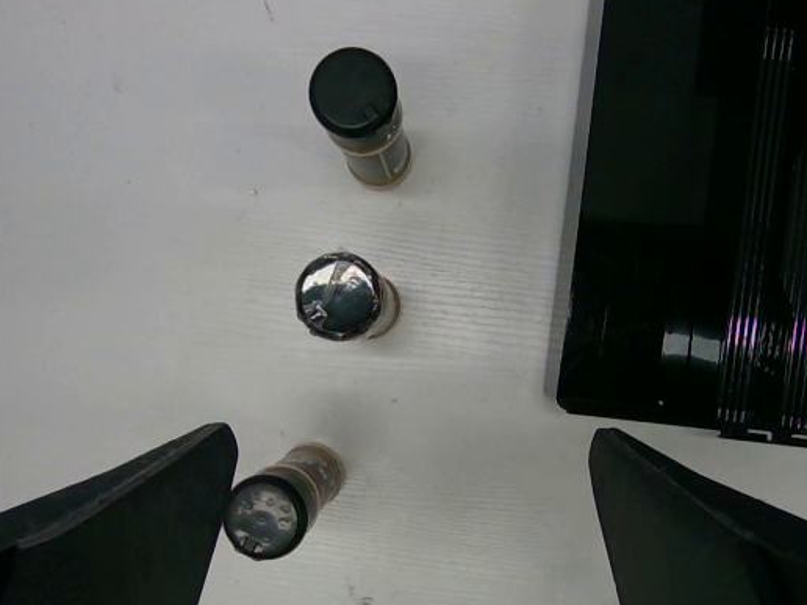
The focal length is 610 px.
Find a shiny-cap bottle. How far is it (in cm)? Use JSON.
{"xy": [344, 294], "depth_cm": 27.9}
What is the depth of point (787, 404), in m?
0.361
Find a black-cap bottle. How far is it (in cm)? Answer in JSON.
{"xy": [355, 99], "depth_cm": 27.6}
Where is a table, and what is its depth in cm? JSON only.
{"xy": [99, 219], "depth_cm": 38.9}
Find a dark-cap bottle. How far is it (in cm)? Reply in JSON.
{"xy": [271, 511], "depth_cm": 28.5}
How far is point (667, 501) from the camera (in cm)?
10.2
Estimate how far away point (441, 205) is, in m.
0.382
